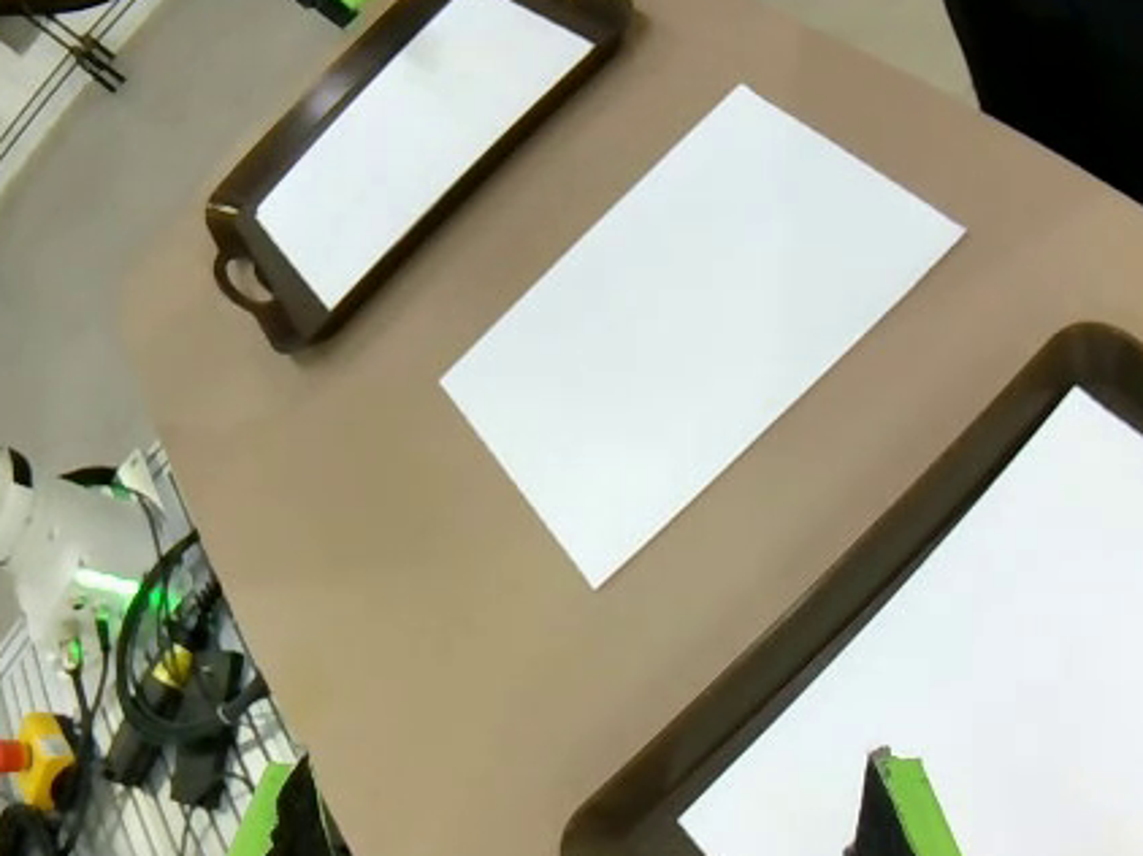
Question: Find the distance between the paper near 759,247 and the camera.
Answer: 58.1 cm or so.

Question: Longest visible extent of the paper near 759,247?
Answer: Around 29.4 cm, longest side.

